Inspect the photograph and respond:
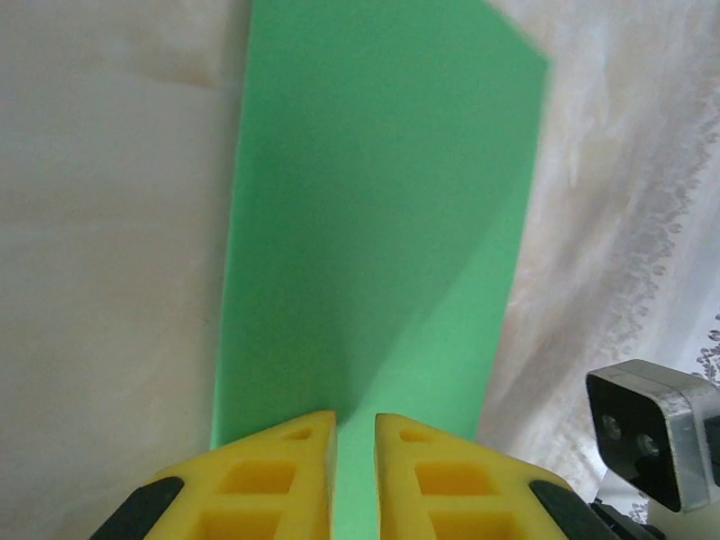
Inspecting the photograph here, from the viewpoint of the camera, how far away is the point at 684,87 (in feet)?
0.774

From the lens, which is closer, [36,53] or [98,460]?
[36,53]

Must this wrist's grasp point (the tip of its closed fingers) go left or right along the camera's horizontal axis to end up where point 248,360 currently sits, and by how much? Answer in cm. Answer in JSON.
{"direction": "left", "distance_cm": 2.0}

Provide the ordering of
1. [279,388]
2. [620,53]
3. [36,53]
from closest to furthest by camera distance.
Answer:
[36,53]
[279,388]
[620,53]

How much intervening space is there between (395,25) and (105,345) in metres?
0.075

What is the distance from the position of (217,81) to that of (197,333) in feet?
0.131

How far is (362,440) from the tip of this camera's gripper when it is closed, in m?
0.024

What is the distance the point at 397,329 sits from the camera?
0.373ft

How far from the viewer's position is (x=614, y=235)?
0.234 m

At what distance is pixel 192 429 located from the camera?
0.263 feet

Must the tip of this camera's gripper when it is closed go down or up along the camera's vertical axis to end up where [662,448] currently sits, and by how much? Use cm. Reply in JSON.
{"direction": "down", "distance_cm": 2.5}

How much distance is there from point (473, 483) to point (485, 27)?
9.6cm

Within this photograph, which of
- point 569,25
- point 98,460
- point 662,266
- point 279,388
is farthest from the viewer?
point 662,266

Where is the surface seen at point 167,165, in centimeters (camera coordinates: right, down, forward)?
(-2.6, -1.5, 6.2)

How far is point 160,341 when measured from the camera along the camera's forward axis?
70 mm

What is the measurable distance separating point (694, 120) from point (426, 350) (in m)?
0.274

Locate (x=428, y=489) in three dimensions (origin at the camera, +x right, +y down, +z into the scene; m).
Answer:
(0.012, 0.035, 0.071)

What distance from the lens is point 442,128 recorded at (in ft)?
0.339

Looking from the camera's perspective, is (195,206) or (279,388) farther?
(279,388)

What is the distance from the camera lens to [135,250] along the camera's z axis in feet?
0.206

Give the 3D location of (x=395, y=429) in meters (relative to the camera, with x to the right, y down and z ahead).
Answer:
(0.008, 0.028, 0.081)

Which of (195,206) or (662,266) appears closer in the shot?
(195,206)

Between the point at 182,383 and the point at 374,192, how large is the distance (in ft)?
0.172

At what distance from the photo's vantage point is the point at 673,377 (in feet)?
0.516

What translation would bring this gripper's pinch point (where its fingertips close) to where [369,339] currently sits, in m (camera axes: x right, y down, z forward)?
(0.003, -0.019, 0.013)

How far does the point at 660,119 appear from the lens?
8.86 inches
